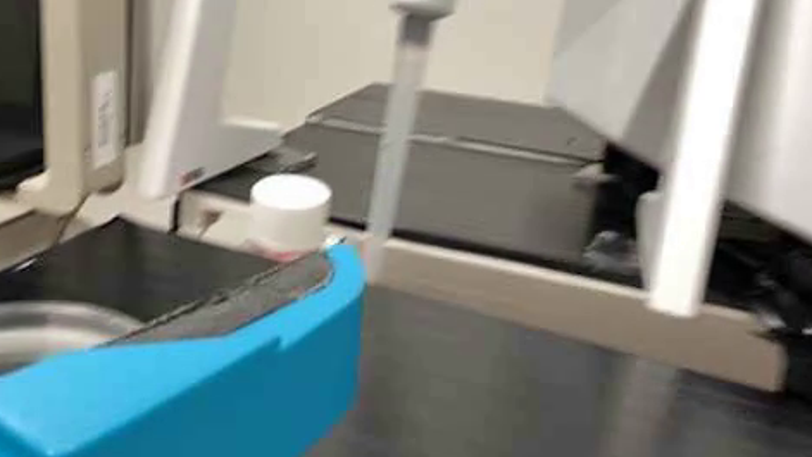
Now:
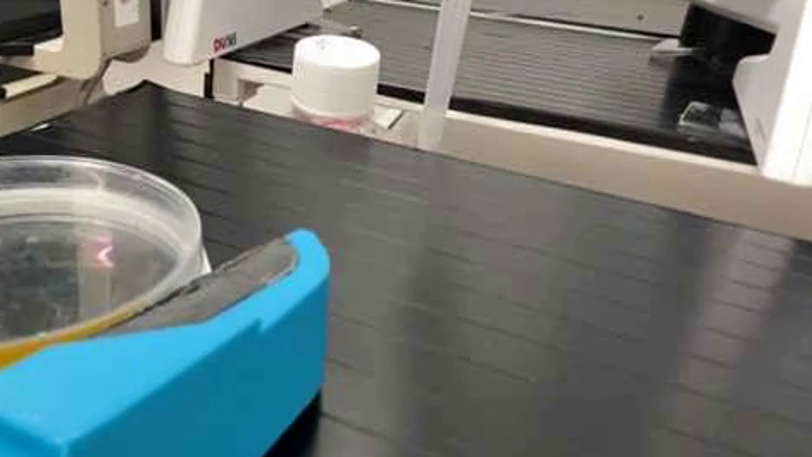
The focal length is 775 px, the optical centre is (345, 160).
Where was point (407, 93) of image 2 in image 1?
[353, 224]
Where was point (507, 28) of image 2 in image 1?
[449, 153]
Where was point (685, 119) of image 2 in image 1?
[591, 250]
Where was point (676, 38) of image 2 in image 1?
[598, 164]
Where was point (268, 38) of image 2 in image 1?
[230, 170]
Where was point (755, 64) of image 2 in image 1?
[649, 203]
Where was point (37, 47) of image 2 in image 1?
[20, 185]
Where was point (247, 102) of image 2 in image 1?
[209, 230]
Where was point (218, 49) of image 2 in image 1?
[185, 182]
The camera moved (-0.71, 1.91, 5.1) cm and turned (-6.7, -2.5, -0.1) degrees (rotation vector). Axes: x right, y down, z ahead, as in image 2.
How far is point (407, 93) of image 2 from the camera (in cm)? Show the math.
Same point in image 1: (353, 224)
Lens distortion: small
With the camera's turn undone = (353, 224) rotated by (6.7, 2.5, 0.1) degrees = (387, 133)
Parallax in y = 133 - 93 = 40 px
Pixels from centre = 133 - 160 = -27 px
Depth = (focal length × move down - pixels from centre × move ahead) / parallax = (775 × 1.91 - (-27) × 5.1) / 40 = (1480.25 - (-137.7)) / 40 = 1617.95 / 40 = 40.4 cm
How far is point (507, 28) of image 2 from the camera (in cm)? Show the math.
Same point in image 1: (449, 153)
Lens distortion: small
With the camera's turn undone = (449, 153) rotated by (6.7, 2.5, 0.1) degrees = (485, 62)
Parallax in y = 62 - 28 = 34 px
Pixels from centre = 62 - 160 = -98 px
Depth = (focal length × move down - pixels from centre × move ahead) / parallax = (775 × 1.91 - (-98) × 5.1) / 34 = (1480.25 - (-499.8)) / 34 = 1980.05 / 34 = 58.2 cm
